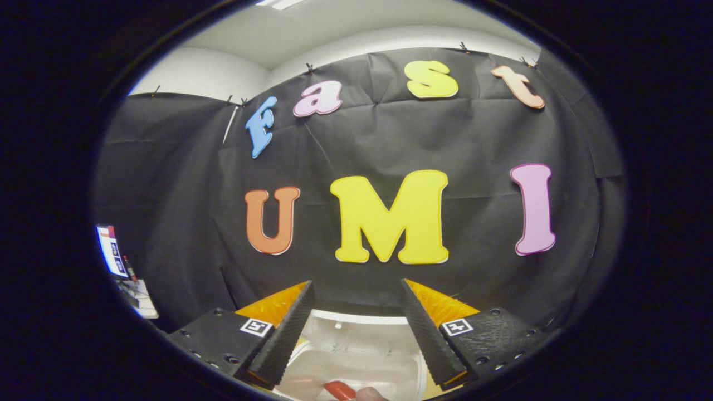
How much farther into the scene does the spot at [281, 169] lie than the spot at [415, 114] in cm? I'd say 16.0 cm.
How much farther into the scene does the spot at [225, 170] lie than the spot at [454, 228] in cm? I'd say 35.0 cm.
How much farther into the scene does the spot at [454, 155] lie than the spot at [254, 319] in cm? I'd say 37.1 cm.
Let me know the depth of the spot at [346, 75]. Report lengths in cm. I'd estimate 59.8 cm.
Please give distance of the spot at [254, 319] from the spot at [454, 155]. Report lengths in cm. Estimated: 55.3 cm.
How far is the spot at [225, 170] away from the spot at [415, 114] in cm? Around 98.8 cm.
